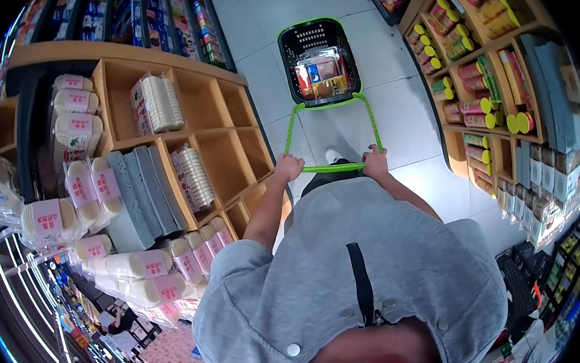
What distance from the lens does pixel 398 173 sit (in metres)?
1.213

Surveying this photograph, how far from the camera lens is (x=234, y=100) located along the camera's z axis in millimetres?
1355

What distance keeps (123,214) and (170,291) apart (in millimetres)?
266

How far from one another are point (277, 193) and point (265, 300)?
0.375 meters

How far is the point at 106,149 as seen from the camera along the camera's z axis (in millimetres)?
436

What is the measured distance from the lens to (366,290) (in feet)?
0.672

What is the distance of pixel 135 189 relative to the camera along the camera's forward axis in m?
0.495

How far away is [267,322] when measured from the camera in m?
0.190

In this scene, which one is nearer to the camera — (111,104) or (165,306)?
(111,104)

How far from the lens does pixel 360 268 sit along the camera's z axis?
0.237 metres

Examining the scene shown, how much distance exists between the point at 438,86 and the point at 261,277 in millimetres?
1336

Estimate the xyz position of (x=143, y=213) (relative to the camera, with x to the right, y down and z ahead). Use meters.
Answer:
(-0.437, 0.092, 0.502)

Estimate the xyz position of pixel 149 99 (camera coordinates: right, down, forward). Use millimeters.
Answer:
(-503, -303, 583)

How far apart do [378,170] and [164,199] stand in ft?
2.228

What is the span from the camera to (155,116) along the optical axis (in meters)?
0.595

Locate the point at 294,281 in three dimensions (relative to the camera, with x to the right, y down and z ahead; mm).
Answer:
(7, 127, 243)

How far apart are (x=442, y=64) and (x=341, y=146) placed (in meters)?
0.896

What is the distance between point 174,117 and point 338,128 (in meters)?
1.045

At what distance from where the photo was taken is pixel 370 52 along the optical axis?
1.152m
